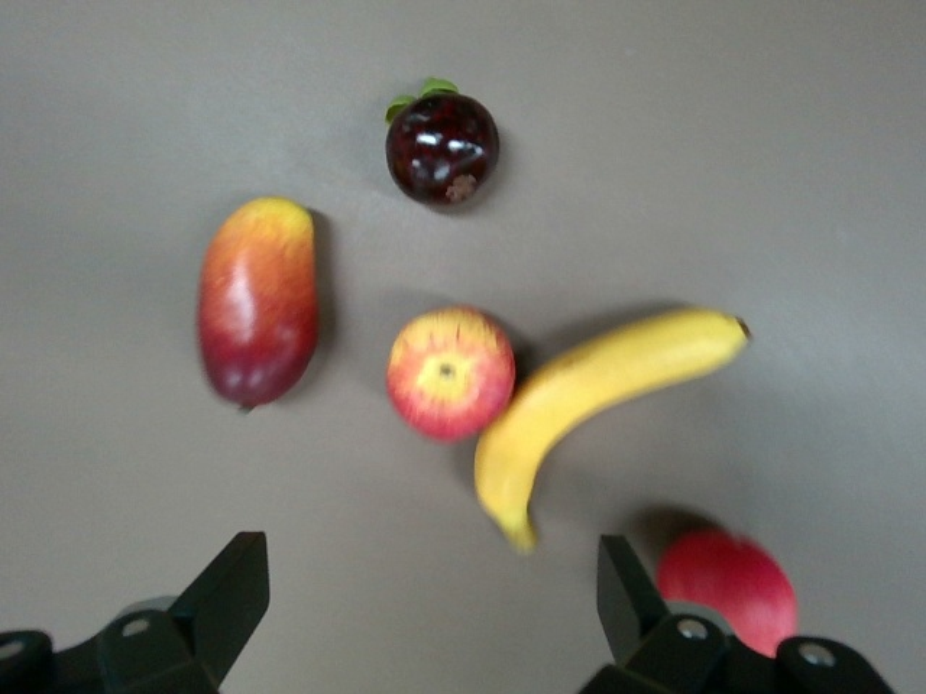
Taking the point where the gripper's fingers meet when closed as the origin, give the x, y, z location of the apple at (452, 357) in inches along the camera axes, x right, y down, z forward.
(0.1, -2.4, 4.9)
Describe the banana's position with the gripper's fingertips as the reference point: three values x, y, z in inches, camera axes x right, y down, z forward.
(4.8, -2.6, 5.6)
